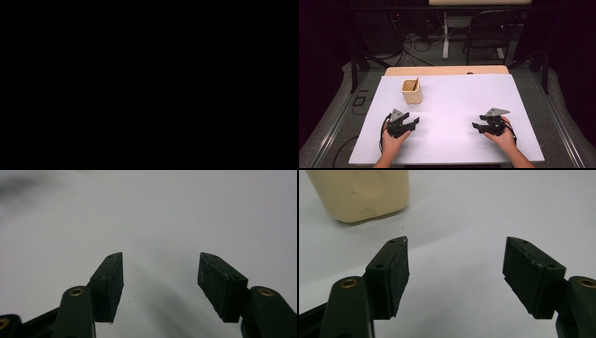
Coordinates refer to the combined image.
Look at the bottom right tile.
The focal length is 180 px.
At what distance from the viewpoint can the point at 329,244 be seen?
0.502ft

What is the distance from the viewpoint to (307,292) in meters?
0.125

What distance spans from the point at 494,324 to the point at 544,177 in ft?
0.871

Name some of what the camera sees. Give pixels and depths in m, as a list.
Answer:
- cup (358, 181): 0.144 m

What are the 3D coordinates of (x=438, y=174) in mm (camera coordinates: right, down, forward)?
(-13, -112, 249)

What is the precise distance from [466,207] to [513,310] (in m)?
0.124

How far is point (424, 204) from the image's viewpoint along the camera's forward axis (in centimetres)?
20.4

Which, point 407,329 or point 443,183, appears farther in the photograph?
point 443,183

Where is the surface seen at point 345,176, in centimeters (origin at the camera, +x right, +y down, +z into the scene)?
(-8.0, -6.1, 13.6)

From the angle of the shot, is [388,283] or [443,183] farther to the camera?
[443,183]

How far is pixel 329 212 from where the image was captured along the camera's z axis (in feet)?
0.526

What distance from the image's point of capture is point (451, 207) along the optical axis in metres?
0.208

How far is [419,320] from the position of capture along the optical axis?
12.5 centimetres

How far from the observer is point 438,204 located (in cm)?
20.7

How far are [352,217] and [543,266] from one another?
0.539 ft

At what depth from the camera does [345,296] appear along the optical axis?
0.063 meters

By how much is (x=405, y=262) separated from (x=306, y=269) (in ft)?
0.306
